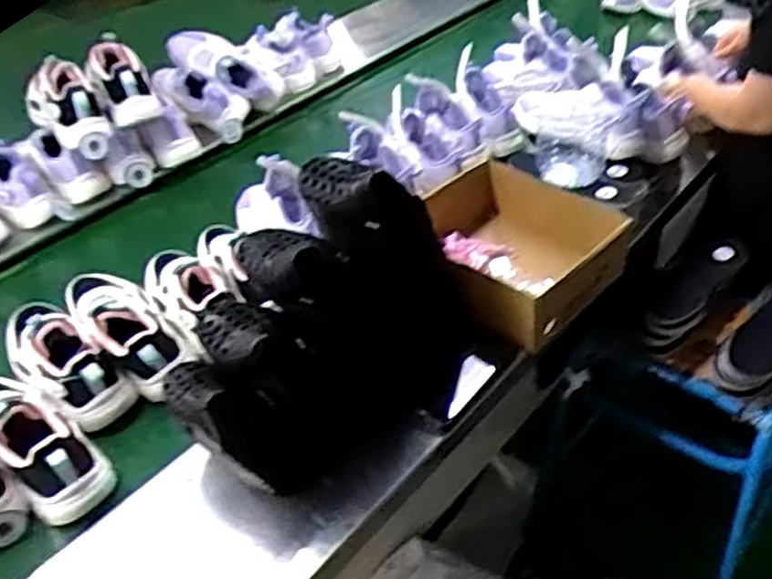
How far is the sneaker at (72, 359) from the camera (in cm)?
96.6
